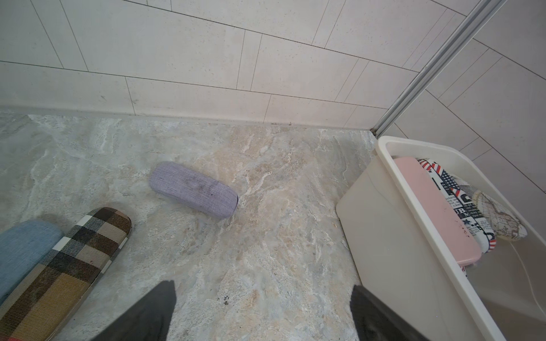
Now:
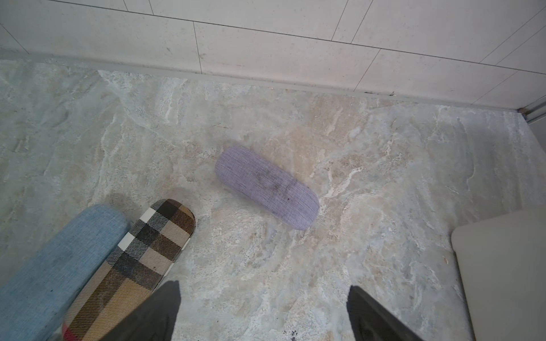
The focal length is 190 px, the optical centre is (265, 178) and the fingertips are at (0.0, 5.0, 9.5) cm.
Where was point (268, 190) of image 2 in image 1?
[195, 190]
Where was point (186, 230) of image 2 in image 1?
[122, 229]
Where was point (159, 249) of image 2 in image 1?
[96, 246]
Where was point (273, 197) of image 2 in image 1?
[199, 194]
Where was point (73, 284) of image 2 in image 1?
[1, 290]
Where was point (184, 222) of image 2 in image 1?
[121, 222]
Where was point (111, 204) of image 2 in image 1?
[43, 220]
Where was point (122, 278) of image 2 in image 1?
[58, 273]
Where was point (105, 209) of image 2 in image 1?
[38, 222]
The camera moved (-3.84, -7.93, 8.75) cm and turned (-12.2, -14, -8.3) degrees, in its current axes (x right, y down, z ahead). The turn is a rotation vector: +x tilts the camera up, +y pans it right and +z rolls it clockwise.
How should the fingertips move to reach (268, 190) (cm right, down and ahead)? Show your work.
In image 1: (195, 190)
Lens distortion: small
With the camera's turn undone = (195, 190) rotated by (12.2, 14, 8.3) degrees = (246, 143)
Shift in y = 143 - 190 = -47 px
Pixels from centre = 143 - 178 = -35 px
Depth = (focal length * move down - pixels from centre * move ahead) / shift = (190 * (-7.93) - (-35) * 8.75) / (-47) = (-1506.7 - (-306.25)) / (-47) = -1200.45 / (-47) = 25.5 cm
Right of the camera = (x - centre x) * depth / focal length = (268 - 265) * 25.5 / 190 = 0.4 cm
Down from the camera = (y - centre y) * depth / focal length = (190 - 178) * 25.5 / 190 = 1.6 cm
From the fingertips = (right, down, depth) - fingertips = (0.4, 1.6, 25.5) - (0.0, 5.0, 9.5) = (0.4, -3.4, 16.0) cm
Between the fingers? no
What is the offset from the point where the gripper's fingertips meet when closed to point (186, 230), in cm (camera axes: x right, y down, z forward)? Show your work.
In image 1: (122, 229)
Lens distortion: small
With the camera's turn undone = (122, 229) rotated by (12.2, 14, 8.3) degrees = (184, 169)
Shift in y = 169 - 230 = -61 px
Pixels from centre = 169 - 178 = -9 px
Depth = (focal length * move down - pixels from centre * move ahead) / shift = (190 * (-7.93) - (-9) * 8.75) / (-61) = (-1506.7 - (-78.75)) / (-61) = -1427.95 / (-61) = 23.4 cm
Right of the camera ~ -9.7 cm
Down from the camera ~ 5.9 cm
From the fingertips = (right, down, depth) - fingertips = (-9.7, 5.9, 23.4) - (0.0, 5.0, 9.5) = (-9.7, 0.9, 13.9) cm
Between the fingers? no
